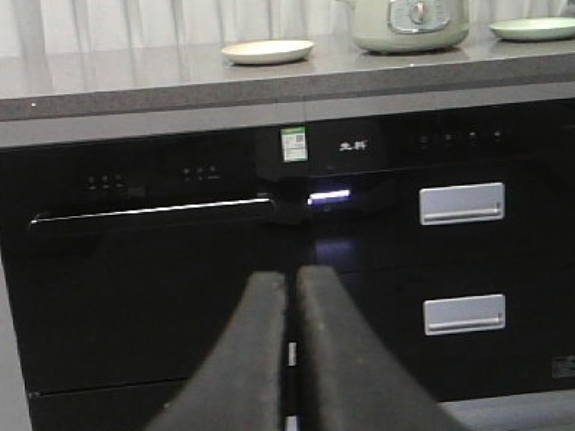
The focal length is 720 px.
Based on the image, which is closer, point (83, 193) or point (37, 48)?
point (83, 193)

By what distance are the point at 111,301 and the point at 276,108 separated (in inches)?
19.30

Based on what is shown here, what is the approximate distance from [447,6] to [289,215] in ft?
1.668

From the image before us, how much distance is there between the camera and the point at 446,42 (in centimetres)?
140.5

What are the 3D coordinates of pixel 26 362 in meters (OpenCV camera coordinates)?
(-0.503, 0.280, 1.447)

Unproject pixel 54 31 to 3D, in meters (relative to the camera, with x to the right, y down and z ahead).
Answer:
(-0.607, -0.480, 1.855)

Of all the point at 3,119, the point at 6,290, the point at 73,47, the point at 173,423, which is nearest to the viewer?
the point at 173,423

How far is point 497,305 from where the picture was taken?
58.81 inches

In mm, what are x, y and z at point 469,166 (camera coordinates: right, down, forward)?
(349, -94, 1382)

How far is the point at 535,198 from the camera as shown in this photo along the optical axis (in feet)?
4.644

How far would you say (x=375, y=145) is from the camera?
1354 millimetres

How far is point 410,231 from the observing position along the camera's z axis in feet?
4.663

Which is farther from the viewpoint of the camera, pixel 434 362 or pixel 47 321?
pixel 434 362

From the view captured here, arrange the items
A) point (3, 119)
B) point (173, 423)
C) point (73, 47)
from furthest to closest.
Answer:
point (73, 47)
point (3, 119)
point (173, 423)

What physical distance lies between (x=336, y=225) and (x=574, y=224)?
0.471 metres

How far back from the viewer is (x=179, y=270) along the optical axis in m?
1.407

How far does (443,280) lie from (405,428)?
1.425 meters

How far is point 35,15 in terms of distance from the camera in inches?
73.37

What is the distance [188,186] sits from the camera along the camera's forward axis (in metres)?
1.354

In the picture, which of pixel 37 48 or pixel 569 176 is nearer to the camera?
pixel 569 176

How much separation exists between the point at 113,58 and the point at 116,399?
0.761m

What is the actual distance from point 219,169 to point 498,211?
548 millimetres

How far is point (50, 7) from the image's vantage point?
1.834m
